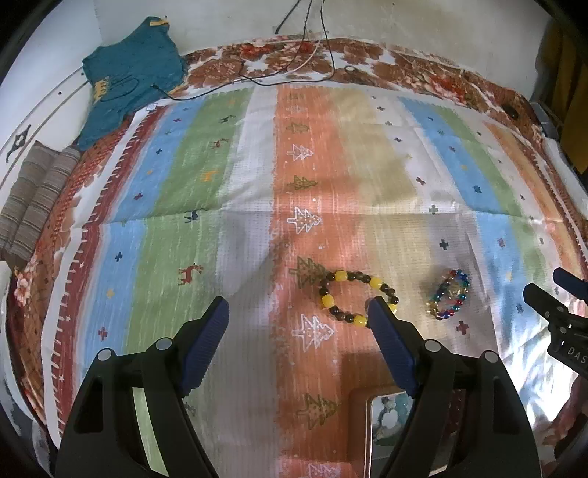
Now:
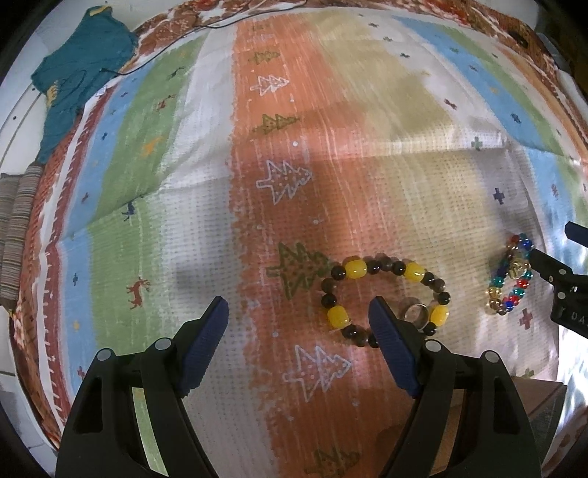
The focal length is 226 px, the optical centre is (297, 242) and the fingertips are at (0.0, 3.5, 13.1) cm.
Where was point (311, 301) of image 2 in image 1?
[313, 291]
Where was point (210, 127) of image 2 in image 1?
[257, 175]
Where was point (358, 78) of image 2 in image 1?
[360, 158]
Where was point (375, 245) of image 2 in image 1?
[353, 265]
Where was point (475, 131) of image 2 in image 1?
[433, 201]
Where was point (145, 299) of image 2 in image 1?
[195, 278]
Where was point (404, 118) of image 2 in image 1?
[384, 191]
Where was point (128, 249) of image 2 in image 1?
[186, 243]
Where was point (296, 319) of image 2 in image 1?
[303, 299]
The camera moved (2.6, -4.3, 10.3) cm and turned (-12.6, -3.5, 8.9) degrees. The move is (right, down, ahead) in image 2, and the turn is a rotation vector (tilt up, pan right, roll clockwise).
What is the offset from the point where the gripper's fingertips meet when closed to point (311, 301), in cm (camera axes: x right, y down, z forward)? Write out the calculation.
Same point in image 1: (313, 291)
Lens distortion: small
With the camera's turn undone = (313, 291) rotated by (12.6, 3.5, -8.9) degrees = (330, 237)
Parallax in y = 237 − 301 = -64 px
Pixels from centre = 237 − 242 = -5 px
Depth = (focal length × move down − pixels from centre × move ahead) / parallax = (226 × (-4.3) − (-5) × 10.3) / (-64) = (-971.8 − (-51.5)) / (-64) = -920.3 / (-64) = 14.4 cm
Right of the camera = (x − centre x) × depth / focal length = (311 − 297) × 14.4 / 226 = 0.9 cm
Down from the camera = (y − centre y) × depth / focal length = (301 − 242) × 14.4 / 226 = 3.8 cm
Offset = (right, down, depth) − fingertips = (0.9, 3.8, 14.4) − (0.0, 3.5, 13.1) = (0.9, 0.3, 1.3) cm
Would closing now pinch that exact spot? maybe
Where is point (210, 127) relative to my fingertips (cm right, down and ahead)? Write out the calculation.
Same point in image 1: (257, 175)
Lens distortion: too large to triangulate
Depth by eye ≈ 19.1 cm
Right of the camera ≈ -8.6 cm
Down from the camera ≈ -11.3 cm
Offset = (right, down, depth) − fingertips = (-8.6, -11.3, 19.1) − (0.0, 3.5, 13.1) = (-8.6, -14.8, 6.0) cm
Would closing now pinch that exact spot? no
